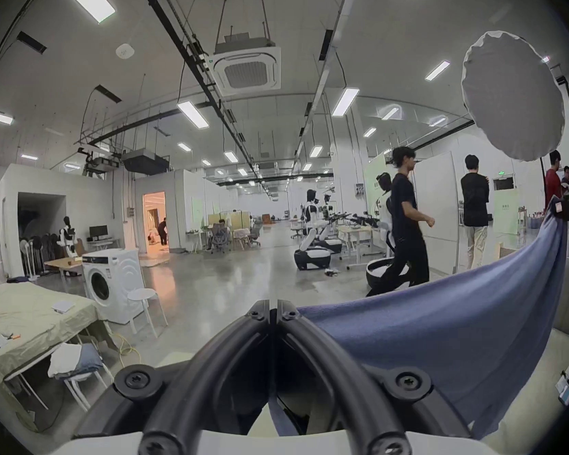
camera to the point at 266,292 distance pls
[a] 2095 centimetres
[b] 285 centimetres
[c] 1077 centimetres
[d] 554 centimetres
[b] 285 centimetres
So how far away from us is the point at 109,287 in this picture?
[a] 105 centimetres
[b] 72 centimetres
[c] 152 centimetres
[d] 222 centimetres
[c] 152 centimetres
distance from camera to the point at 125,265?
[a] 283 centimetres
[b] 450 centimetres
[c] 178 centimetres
[c] 178 centimetres
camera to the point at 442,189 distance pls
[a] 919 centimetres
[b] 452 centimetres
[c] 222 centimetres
[c] 222 centimetres
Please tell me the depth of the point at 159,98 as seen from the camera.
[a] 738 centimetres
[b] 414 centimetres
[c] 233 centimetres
[b] 414 centimetres
